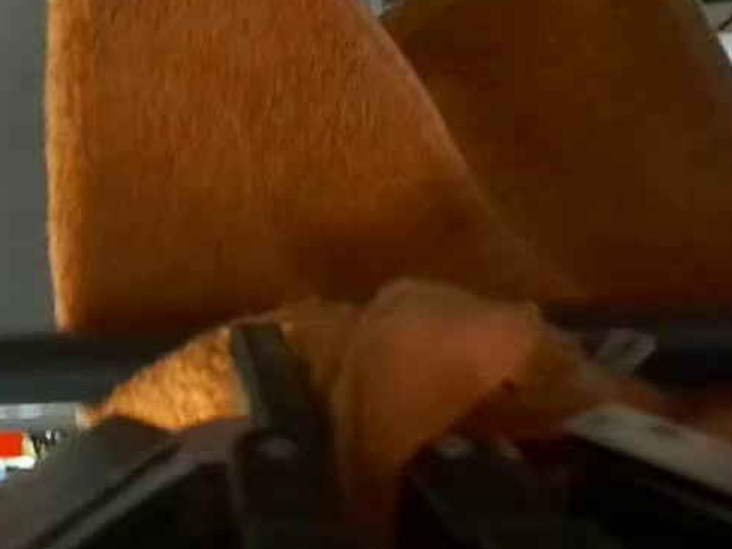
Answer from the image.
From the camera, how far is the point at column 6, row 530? 10.4cm or so.
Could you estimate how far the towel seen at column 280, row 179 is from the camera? Estimated at 21.4cm.
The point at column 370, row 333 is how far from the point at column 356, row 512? Straight line: 3.4cm.
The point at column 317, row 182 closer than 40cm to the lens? yes
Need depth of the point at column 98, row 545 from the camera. I'd say 10.5cm.
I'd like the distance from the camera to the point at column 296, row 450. Looks like 12.6cm.
